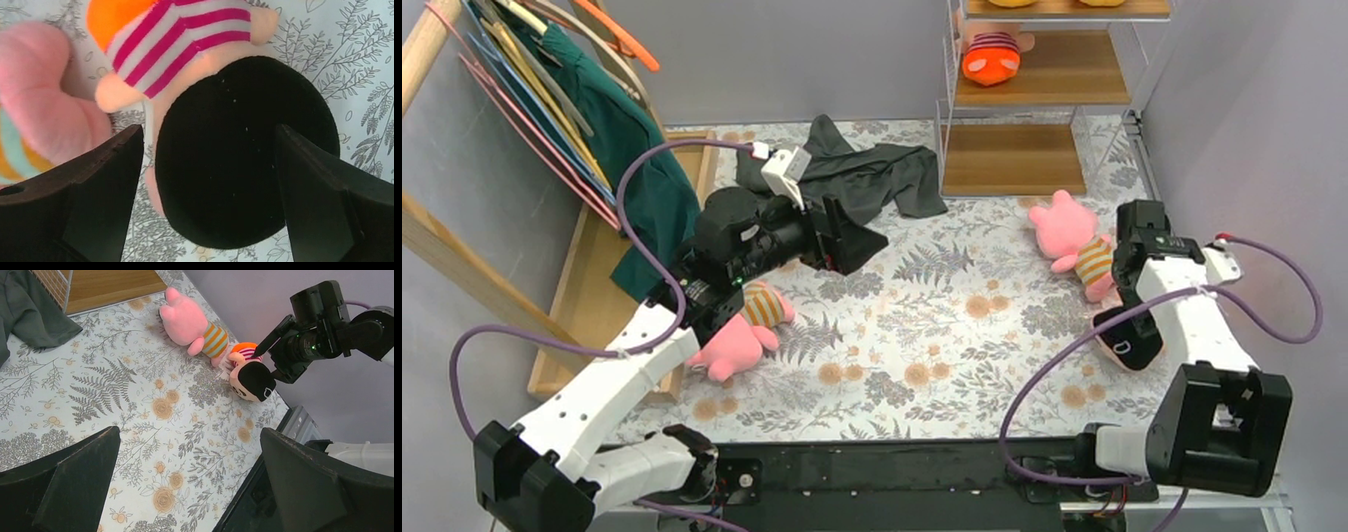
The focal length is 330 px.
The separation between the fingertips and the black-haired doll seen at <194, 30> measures 51 millimetres.
